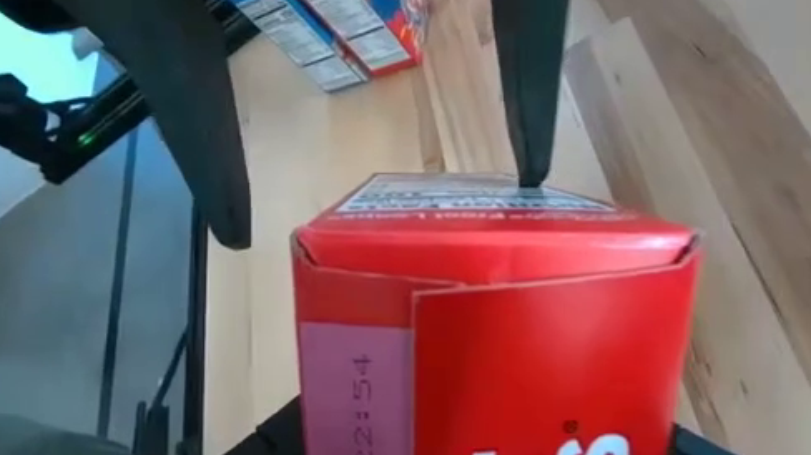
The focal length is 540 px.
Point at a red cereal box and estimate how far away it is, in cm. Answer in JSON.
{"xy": [494, 293], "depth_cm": 5.1}
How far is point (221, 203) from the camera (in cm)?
11.0
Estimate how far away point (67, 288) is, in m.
2.26
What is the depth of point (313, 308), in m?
0.06
